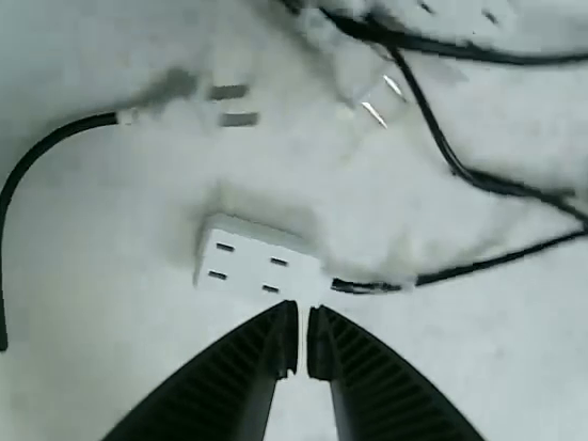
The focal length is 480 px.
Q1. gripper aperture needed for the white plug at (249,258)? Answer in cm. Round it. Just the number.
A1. 3

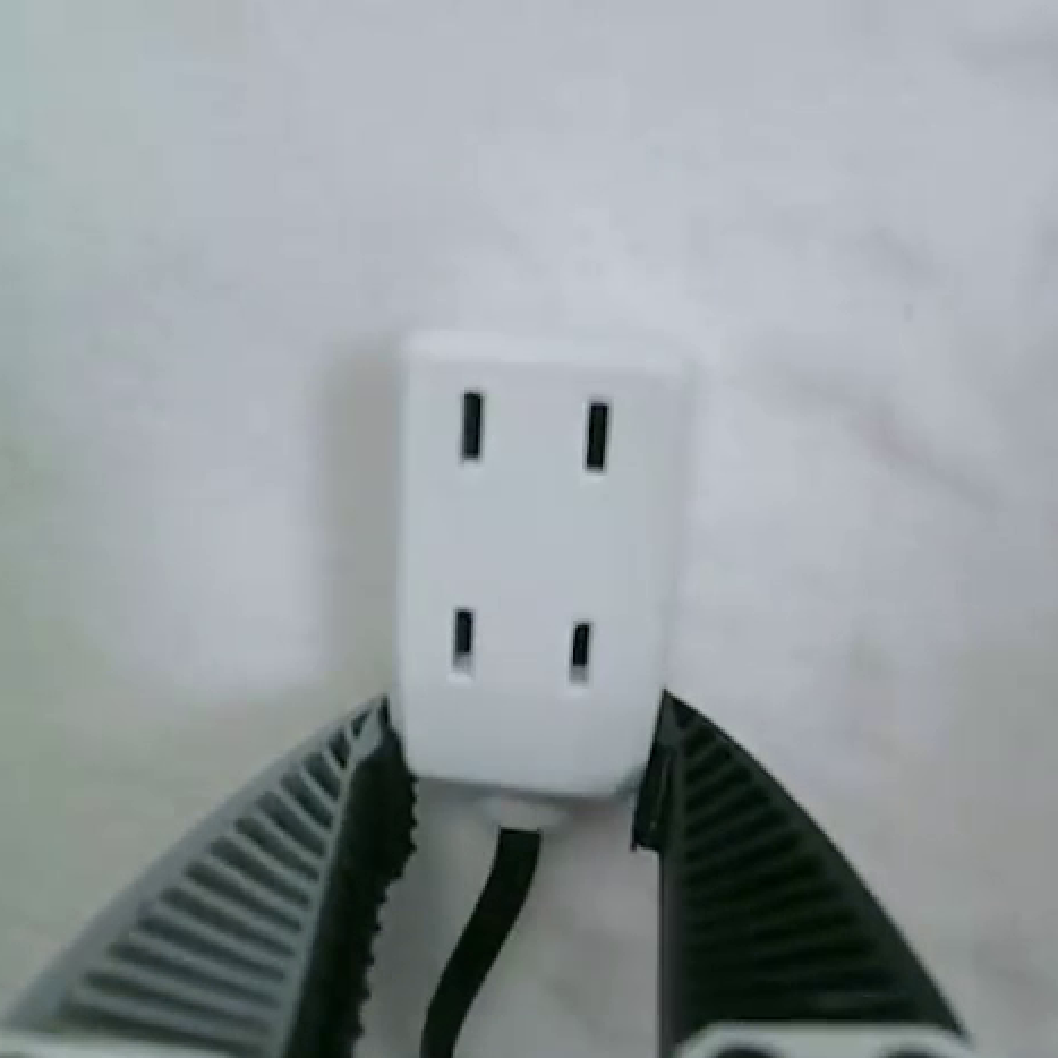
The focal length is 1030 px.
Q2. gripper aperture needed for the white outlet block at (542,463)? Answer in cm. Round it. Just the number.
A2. 3

